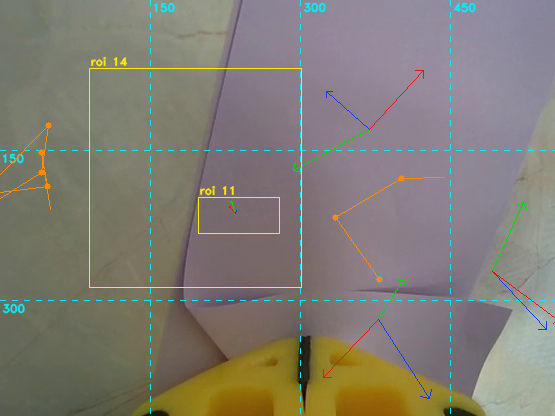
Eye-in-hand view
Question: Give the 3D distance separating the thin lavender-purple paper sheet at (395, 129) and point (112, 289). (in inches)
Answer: 2.4

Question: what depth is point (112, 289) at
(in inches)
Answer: 2.5

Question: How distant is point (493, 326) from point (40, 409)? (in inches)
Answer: 5.4

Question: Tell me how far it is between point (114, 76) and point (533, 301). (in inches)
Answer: 7.5

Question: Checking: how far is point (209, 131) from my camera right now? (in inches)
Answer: 2.5

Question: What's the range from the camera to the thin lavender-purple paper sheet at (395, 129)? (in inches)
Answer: 3.5

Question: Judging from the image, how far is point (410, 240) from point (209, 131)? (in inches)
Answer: 2.5

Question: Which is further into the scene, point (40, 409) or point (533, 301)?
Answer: point (533, 301)

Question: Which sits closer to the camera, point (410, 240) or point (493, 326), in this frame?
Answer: point (410, 240)

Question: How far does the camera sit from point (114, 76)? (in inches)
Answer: 2.1

